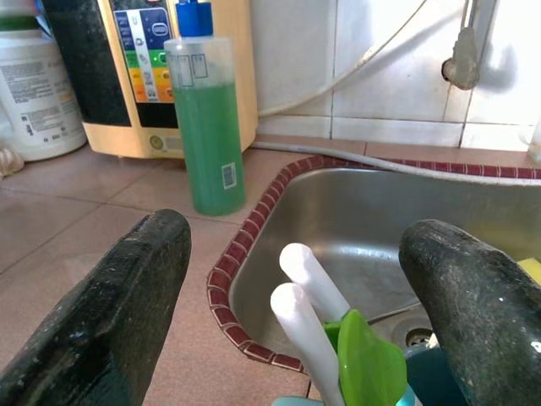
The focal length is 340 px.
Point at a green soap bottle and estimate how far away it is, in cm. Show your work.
Location: (199, 57)
Edges: (176, 112), (236, 102)
Size in the image = √((236 - 176)² + (112 - 102)²) = 61 px
Real size ≈ 5.6 cm
Depth = focal length × real size / size in the image = 340 × 5.6 / 61 = 31.2 cm
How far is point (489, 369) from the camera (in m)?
0.066
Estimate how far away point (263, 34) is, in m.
0.506
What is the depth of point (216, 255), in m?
0.312
